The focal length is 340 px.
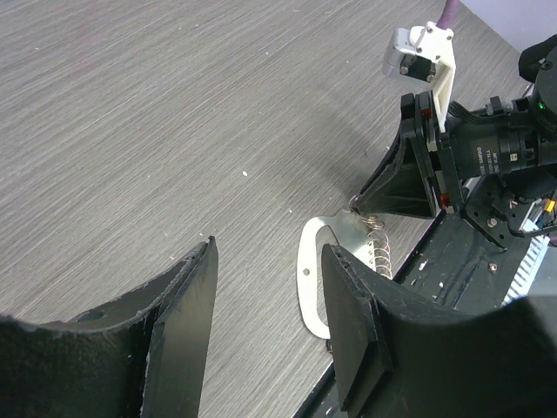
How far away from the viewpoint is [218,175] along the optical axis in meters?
0.353

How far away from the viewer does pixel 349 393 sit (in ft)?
0.332

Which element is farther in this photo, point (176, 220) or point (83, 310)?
point (176, 220)

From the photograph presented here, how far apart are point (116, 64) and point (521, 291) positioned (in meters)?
0.526

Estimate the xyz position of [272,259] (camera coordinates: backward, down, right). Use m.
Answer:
(-0.336, 0.047, -0.006)

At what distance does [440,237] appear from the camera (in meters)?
0.393

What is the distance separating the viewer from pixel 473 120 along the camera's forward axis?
0.875 ft

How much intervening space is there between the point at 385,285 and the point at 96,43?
416 millimetres

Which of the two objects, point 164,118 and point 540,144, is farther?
point 164,118

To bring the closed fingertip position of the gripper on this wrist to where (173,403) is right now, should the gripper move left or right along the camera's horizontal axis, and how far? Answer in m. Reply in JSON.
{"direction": "left", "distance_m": 0.022}

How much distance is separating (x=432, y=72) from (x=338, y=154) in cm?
16.5

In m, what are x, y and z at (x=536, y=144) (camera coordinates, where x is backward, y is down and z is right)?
(-0.250, -0.049, 0.190)

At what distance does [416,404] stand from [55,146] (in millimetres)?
365

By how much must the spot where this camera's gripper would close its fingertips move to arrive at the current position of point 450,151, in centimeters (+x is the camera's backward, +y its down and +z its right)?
(-11.1, -6.4, 13.4)

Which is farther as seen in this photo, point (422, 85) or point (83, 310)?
point (83, 310)

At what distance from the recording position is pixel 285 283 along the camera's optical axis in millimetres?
330

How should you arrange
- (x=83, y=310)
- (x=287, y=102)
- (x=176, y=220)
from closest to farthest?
1. (x=83, y=310)
2. (x=176, y=220)
3. (x=287, y=102)

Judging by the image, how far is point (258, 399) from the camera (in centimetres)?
28.9

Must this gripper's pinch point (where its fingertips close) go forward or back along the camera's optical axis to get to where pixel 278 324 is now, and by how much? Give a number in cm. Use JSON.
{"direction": "forward", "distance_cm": 16.6}

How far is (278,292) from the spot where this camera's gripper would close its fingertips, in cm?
18.6

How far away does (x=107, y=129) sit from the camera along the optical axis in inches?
13.41

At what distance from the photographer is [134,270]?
0.301m

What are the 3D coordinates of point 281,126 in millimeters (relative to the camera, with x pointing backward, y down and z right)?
(-393, -97, 3)

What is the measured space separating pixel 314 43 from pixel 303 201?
231 mm

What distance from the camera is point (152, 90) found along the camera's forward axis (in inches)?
14.52

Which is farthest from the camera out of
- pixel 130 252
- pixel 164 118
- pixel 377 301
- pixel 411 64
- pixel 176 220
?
pixel 164 118

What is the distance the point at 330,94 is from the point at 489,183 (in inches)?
9.10
